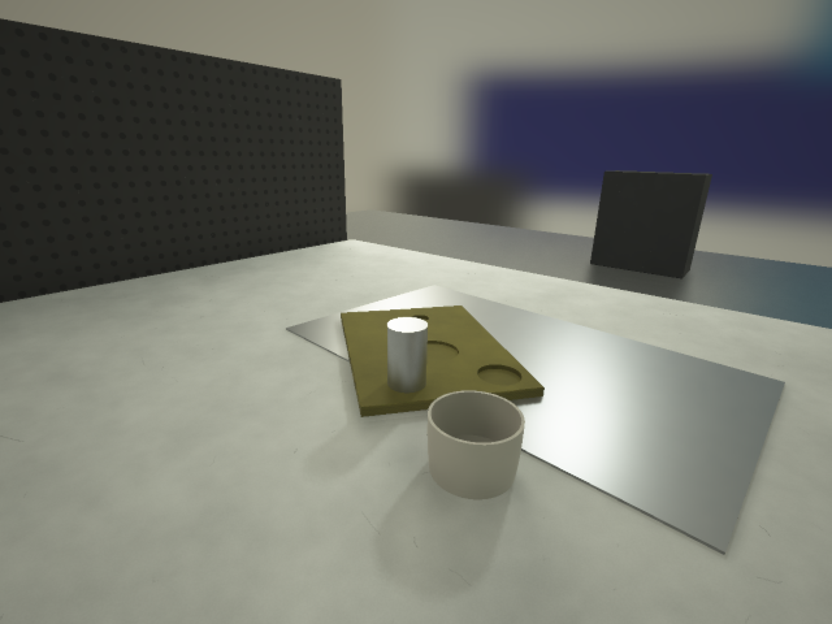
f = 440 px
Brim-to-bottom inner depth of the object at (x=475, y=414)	1.2 inches
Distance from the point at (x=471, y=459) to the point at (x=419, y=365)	4.2 inches
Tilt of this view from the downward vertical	70 degrees
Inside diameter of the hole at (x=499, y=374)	1.4 inches
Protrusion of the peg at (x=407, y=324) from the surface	2.0 inches
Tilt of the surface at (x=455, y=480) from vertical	5 degrees
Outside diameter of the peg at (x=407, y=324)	1.2 inches
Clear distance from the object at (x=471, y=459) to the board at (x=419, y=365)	1.5 inches
